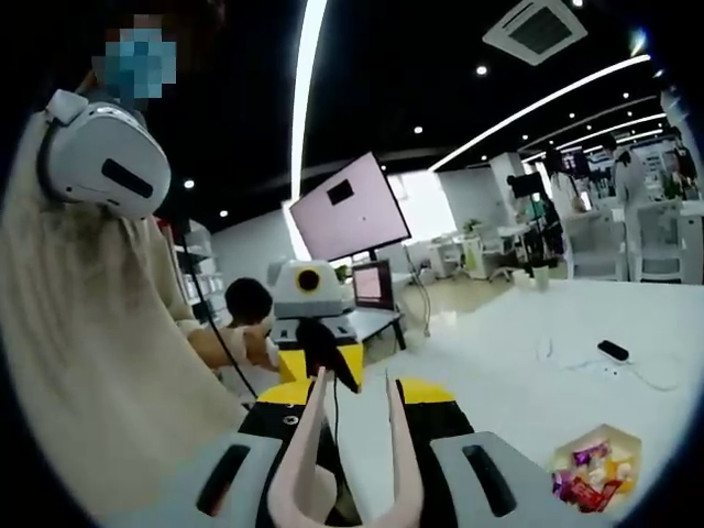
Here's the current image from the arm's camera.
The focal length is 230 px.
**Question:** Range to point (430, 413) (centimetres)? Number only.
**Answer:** 7.1

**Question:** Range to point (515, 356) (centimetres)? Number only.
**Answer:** 53.0

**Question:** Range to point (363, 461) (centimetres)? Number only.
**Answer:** 37.8

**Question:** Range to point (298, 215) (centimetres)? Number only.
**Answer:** 113.1

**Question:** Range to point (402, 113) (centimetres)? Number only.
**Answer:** 285.9

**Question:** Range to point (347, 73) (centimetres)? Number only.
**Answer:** 178.1

